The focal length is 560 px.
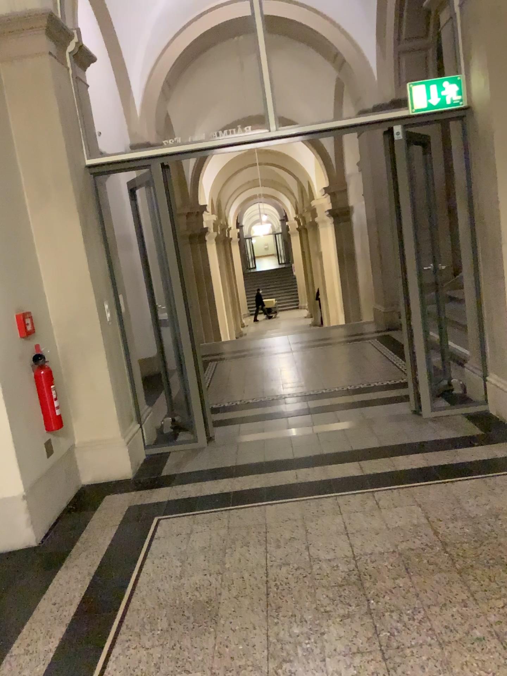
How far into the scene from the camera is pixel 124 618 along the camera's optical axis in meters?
2.32

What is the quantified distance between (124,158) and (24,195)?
77cm

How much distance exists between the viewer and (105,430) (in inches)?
152

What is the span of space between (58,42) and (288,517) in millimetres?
3191

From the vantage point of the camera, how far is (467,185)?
4.05 m

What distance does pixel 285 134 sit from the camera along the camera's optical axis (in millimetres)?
3912

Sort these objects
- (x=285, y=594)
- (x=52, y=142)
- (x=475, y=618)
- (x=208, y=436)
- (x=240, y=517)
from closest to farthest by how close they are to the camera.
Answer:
1. (x=475, y=618)
2. (x=285, y=594)
3. (x=240, y=517)
4. (x=52, y=142)
5. (x=208, y=436)

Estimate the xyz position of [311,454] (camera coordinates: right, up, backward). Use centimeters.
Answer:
(40, -84, -380)

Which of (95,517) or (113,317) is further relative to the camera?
(113,317)

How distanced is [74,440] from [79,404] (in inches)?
9.8

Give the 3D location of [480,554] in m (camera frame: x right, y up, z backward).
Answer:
(0.98, -0.96, -2.41)

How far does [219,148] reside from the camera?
155 inches

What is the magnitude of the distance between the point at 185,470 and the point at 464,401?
221 centimetres

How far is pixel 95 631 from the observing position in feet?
7.44

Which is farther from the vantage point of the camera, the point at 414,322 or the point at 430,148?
the point at 430,148

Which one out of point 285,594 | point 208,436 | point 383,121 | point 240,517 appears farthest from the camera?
point 208,436

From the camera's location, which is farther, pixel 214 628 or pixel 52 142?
pixel 52 142

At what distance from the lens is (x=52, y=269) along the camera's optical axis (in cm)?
368

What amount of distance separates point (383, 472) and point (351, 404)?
1457 millimetres

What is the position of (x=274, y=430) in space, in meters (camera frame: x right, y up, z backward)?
(0.18, -0.78, -4.40)

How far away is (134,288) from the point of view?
4754 millimetres

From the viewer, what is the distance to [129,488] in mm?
3656

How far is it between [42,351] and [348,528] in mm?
2091
